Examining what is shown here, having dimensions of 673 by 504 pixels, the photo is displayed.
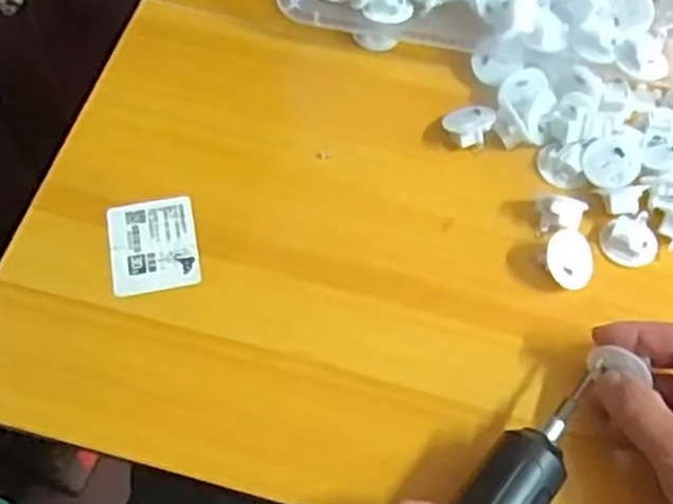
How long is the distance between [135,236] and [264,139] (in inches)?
3.94

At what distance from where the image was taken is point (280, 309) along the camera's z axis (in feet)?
1.475

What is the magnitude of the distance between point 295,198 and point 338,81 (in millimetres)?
91

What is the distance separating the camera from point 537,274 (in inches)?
18.04

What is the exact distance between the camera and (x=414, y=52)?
523 millimetres

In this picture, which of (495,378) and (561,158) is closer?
(495,378)

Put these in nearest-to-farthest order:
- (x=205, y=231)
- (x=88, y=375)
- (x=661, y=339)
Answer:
(x=661, y=339)
(x=88, y=375)
(x=205, y=231)

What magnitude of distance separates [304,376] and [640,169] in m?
0.237

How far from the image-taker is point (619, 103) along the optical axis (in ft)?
1.634

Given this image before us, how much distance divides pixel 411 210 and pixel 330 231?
52mm

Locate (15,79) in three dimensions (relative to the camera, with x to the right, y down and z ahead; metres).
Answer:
(-0.229, -0.123, 0.567)

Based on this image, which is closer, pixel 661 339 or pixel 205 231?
pixel 661 339

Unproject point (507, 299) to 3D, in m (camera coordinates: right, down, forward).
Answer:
(0.099, 0.027, 0.453)

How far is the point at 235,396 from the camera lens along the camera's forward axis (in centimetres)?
42.5

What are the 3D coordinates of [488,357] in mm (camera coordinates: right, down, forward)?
(85, 59, 438)

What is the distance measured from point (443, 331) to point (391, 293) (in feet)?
0.122

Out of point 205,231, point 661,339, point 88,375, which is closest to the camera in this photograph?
point 661,339

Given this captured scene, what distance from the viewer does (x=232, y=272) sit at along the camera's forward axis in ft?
1.497

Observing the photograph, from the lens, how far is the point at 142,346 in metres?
0.434

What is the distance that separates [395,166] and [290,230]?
0.256 ft

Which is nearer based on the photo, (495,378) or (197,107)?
(495,378)

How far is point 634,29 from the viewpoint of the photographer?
1.631 feet

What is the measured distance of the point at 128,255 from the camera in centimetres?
45.6
